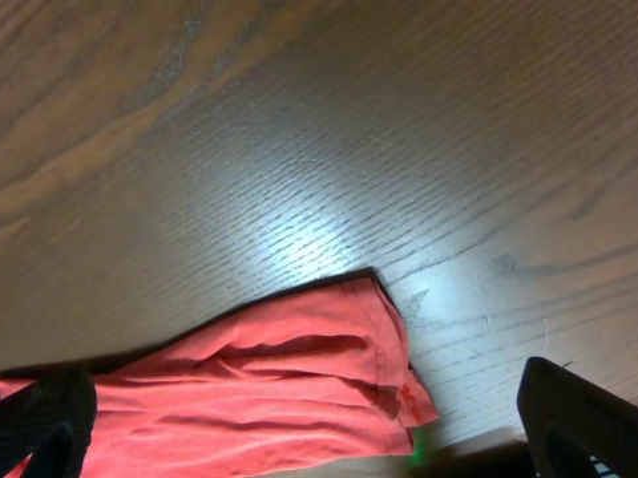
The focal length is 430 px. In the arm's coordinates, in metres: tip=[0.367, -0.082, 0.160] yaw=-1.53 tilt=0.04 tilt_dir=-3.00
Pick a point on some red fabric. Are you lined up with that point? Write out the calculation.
Red fabric: pixel (285, 391)
Spot straight below the gripper: (303, 162)
Error right in the image ≈ -0.013 m
Error up in the image ≈ -0.179 m
Image right, in the arm's axes = (cos(yaw), sin(yaw)) = (cos(-1.53), sin(-1.53)) = (0.041, -0.999)
Image up, in the arm's axes = (-sin(yaw), cos(yaw)) = (0.999, 0.041)
Move = error right * image right + error up * image up = -0.013 * (0.041, -0.999) + (-0.179) * (0.999, 0.041) = (-0.179, 0.006) m
Goal = tip + move = (0.367, -0.082) + (-0.179, 0.006) = (0.188, -0.076) m
Distance to move = sqrt((-0.179)^2 + 0.006^2) = 0.179 m
Lined up (within 0.02 m)? 0.179 >= 0.02, so no
